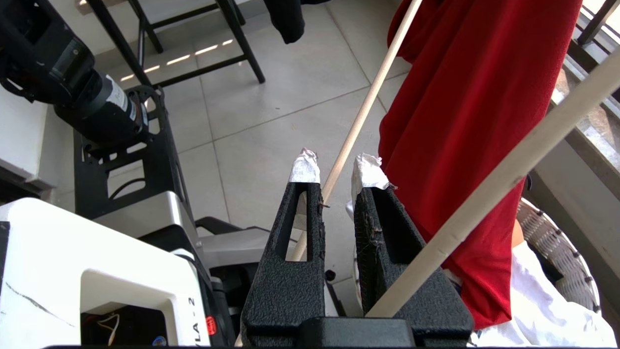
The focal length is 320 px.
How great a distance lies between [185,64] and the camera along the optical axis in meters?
1.409

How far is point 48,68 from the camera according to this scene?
1.132 ft

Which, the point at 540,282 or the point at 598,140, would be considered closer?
the point at 540,282

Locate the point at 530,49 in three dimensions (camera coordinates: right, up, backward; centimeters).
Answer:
(19.9, 11.2, -28.9)

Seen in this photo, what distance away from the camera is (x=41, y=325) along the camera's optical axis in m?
0.178

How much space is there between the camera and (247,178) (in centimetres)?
108.8

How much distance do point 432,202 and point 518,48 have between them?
0.182 meters

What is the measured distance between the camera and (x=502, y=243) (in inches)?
16.49

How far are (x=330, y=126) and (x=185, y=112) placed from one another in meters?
0.600

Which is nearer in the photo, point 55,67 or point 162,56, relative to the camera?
point 55,67

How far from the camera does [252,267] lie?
2.203 ft

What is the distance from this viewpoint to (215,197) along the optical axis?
3.542 ft

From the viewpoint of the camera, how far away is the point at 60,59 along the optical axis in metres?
0.356

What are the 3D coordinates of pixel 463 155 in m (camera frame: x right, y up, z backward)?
(0.169, 0.021, -0.356)

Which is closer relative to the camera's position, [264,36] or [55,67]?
[55,67]

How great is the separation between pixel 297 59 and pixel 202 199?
2.204 feet

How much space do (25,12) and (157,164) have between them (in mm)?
220
